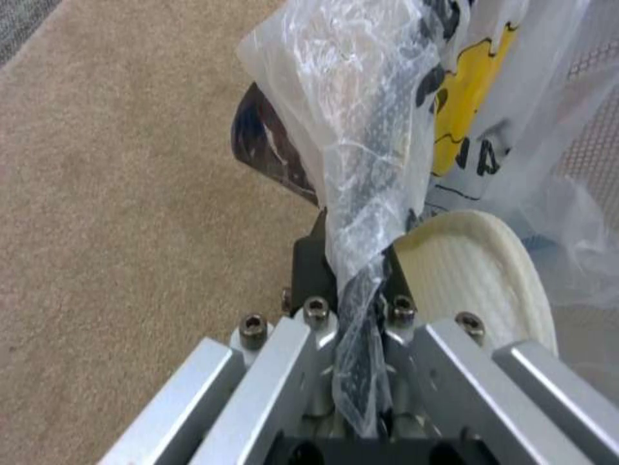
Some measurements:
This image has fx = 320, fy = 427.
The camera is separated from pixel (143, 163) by 36.8 centimetres.
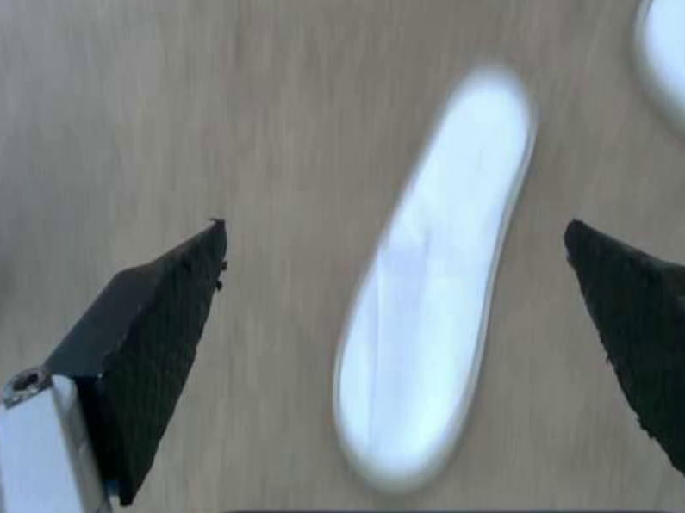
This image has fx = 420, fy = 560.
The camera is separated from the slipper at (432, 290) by 38.5 centimetres.
